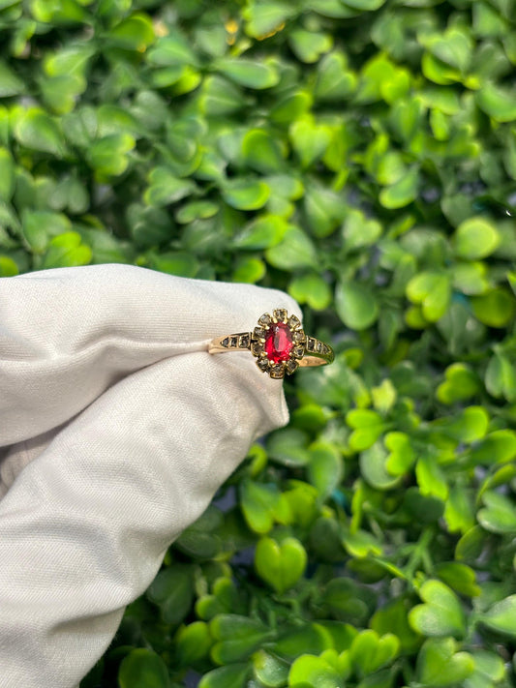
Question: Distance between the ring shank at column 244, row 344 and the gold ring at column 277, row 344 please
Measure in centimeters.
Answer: 0.5 cm

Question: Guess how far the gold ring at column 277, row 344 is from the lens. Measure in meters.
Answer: 0.163 m

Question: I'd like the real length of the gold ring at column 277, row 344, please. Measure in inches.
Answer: 0.8 in

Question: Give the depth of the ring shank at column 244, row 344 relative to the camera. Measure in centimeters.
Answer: 16.3 cm

